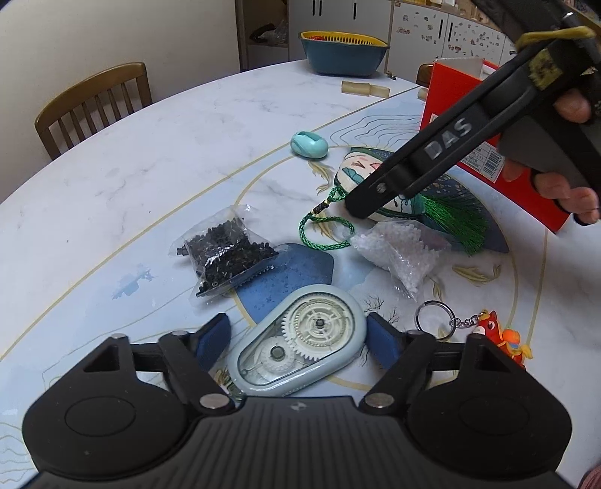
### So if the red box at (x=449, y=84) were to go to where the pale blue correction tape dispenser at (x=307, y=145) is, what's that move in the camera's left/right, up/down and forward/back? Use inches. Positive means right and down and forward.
-5.9, 2.8, 1.4

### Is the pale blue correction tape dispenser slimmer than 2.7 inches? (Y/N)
Y

